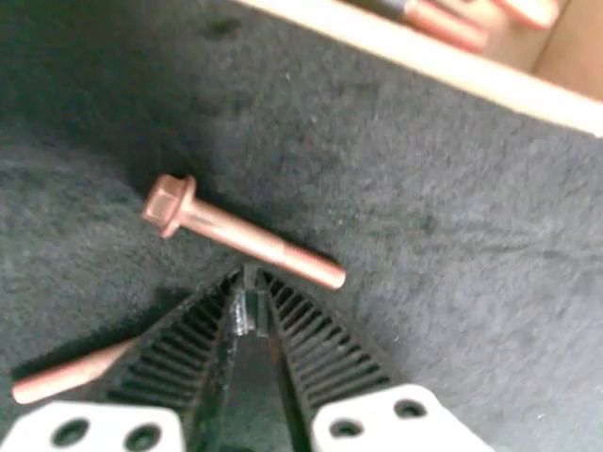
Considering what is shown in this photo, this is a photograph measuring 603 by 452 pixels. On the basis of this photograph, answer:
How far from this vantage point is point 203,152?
142mm

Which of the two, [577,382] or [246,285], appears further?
[577,382]

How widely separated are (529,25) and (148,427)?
0.501 ft

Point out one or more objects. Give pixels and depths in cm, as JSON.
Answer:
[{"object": "bolt", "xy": [247, 236], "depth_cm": 14.7}, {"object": "counter", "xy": [452, 236], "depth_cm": 15.3}]

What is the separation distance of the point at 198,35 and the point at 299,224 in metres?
0.069

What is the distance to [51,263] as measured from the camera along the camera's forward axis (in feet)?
0.495

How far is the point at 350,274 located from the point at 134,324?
0.084m

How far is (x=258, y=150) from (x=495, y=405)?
0.483 ft

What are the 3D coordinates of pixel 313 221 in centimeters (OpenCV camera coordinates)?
(0.5, -0.2, 15.2)

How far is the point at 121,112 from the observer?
13.6 centimetres

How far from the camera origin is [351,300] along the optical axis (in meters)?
0.162

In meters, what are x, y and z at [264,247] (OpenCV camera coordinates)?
(-0.013, 0.007, 0.149)

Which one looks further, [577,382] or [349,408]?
[577,382]

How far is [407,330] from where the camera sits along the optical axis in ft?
0.547

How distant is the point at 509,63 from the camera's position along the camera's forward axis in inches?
5.48

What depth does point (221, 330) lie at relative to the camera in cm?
10.3

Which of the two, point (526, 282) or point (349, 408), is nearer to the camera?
point (349, 408)

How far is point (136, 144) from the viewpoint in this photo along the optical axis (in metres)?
0.139
